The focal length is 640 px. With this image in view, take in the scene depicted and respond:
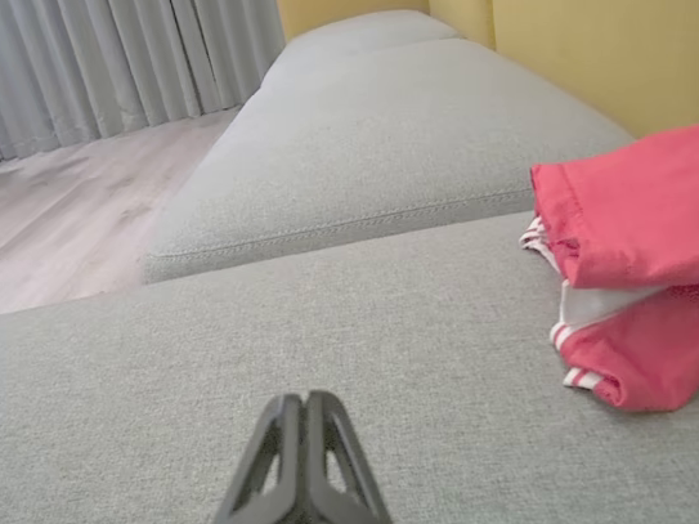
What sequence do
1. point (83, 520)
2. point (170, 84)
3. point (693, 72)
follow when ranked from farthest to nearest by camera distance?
1. point (170, 84)
2. point (693, 72)
3. point (83, 520)

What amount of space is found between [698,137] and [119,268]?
1.517 m

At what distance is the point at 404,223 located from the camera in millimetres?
630

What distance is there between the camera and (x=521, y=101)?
814mm

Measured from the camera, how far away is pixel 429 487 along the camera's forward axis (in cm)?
21.4

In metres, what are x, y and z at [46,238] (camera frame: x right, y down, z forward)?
(-0.976, -0.078, 2.006)

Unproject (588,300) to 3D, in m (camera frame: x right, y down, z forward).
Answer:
(0.094, 0.016, 0.260)

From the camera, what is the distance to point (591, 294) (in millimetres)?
258

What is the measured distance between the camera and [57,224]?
215.9 cm

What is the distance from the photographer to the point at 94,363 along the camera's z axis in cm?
33.7

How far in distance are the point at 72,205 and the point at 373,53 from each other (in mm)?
1415

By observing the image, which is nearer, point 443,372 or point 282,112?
point 443,372

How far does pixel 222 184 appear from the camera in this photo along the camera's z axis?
29.27 inches

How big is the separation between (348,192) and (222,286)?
0.263 meters

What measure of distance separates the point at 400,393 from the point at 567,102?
646 mm

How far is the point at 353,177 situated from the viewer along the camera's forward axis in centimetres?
67.7

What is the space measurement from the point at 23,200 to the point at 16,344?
2.545 metres

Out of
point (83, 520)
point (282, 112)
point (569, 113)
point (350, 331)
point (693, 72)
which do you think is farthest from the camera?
point (282, 112)

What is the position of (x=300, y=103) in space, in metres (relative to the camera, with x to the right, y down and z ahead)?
(-0.081, -0.251, 1.067)

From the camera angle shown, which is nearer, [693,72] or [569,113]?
[693,72]

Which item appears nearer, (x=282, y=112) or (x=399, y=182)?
(x=399, y=182)

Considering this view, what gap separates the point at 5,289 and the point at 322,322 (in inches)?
63.62

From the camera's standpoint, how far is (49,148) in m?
3.725
